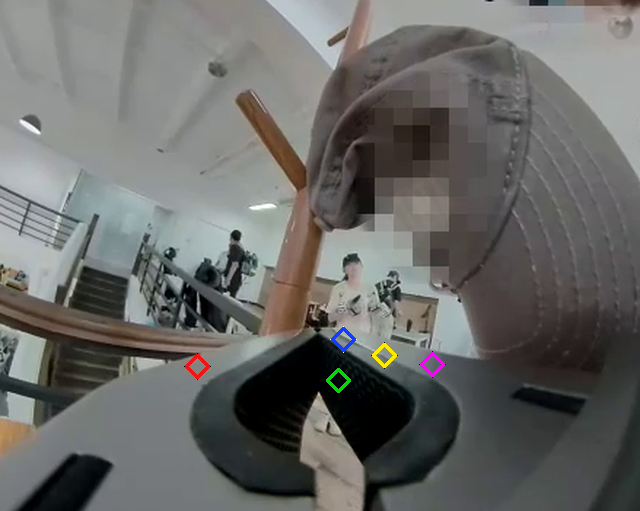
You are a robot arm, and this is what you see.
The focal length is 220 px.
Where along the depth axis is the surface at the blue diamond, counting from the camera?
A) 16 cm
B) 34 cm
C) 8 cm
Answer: C)
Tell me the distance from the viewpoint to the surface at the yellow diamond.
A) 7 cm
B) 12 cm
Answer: A)
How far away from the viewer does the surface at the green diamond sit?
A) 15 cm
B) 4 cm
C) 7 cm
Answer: C)
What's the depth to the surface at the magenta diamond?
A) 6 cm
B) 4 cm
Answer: A)
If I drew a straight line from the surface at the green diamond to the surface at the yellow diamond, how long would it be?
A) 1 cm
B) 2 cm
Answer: B)
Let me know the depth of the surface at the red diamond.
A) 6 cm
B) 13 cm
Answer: A)
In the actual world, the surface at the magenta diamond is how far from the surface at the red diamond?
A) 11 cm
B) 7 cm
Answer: B)
